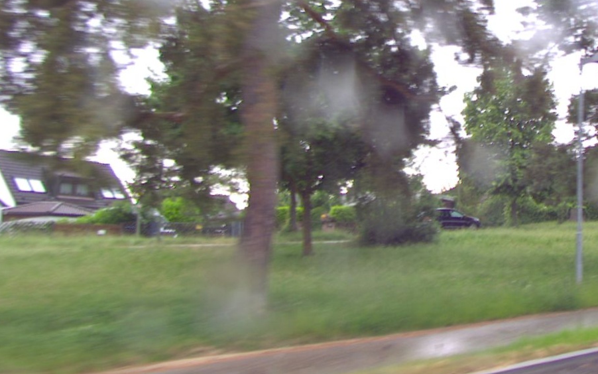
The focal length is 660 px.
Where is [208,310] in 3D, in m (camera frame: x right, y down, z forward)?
(-1.22, 1.66, 9.55)

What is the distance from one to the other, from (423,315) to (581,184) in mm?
7311

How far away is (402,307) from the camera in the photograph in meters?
9.10

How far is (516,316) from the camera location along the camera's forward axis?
9718 millimetres

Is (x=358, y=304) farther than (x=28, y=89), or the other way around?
(x=358, y=304)

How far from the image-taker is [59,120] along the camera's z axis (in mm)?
9217

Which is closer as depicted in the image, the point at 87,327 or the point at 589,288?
the point at 87,327

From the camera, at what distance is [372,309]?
917cm

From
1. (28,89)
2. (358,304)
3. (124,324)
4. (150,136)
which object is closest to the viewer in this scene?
(124,324)

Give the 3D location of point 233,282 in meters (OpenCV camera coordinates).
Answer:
(-0.89, 1.31, 9.73)

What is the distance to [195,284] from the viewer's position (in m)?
14.9

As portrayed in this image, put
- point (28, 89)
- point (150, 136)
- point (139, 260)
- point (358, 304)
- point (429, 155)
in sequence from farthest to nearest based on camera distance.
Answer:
point (139, 260), point (429, 155), point (150, 136), point (358, 304), point (28, 89)

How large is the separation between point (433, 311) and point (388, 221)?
54.2 ft

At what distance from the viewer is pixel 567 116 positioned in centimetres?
1806

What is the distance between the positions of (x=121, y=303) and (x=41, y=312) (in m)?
1.26

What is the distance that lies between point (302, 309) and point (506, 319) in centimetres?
305

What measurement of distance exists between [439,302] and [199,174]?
507cm

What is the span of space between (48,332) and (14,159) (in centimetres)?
246

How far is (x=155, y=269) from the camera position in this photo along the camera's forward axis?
17.4m

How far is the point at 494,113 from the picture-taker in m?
34.6

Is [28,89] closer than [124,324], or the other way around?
[124,324]

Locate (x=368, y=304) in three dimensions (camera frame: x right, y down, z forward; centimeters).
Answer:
(103, 166, 960)

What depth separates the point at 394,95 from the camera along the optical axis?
1243cm
